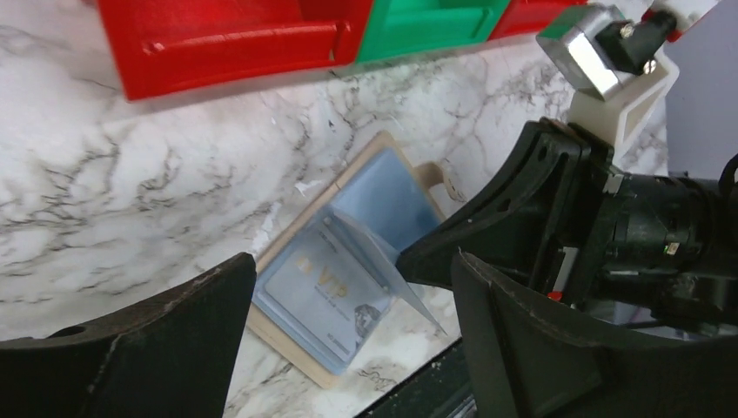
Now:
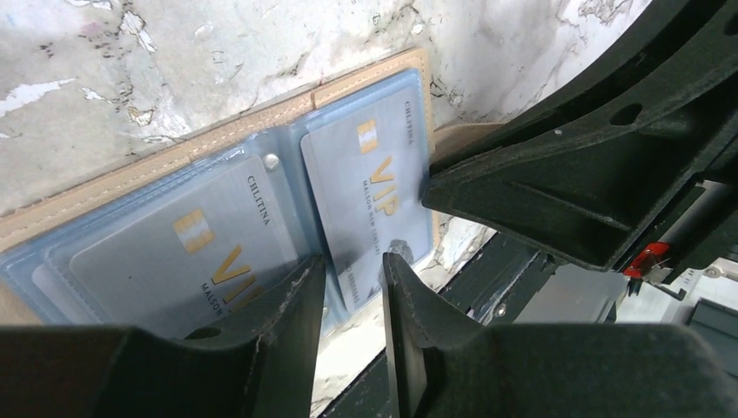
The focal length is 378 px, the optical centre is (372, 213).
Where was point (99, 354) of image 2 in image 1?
on the gripper
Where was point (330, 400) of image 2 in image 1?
[395, 383]
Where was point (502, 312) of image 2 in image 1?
hidden
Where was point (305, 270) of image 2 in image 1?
on the gripper
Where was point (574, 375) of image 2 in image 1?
on the gripper
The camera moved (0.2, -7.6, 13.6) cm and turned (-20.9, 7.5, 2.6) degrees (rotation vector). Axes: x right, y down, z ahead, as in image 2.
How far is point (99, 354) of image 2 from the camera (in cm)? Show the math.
Match in image 1: it moves with the camera, so can't triangulate
Depth by eye ≈ 3.2 cm
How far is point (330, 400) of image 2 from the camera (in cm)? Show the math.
Match in image 1: (395, 383)
Lens distortion: small
Without the rotation = (395, 383) rotated by (20.9, -7.5, -2.6) degrees = (349, 235)
Parallax in y = 235 − 400 = -165 px
Pixels from centre = 235 − 213 = 22 px
Depth = (focal length × move down − pixels from centre × move ahead) ÷ parallax = (378 × (-7.6) − 22 × 13.6) ÷ (-165) = (-2872.8 − 299.2) ÷ (-165) = -3172 ÷ (-165) = 19.2 cm
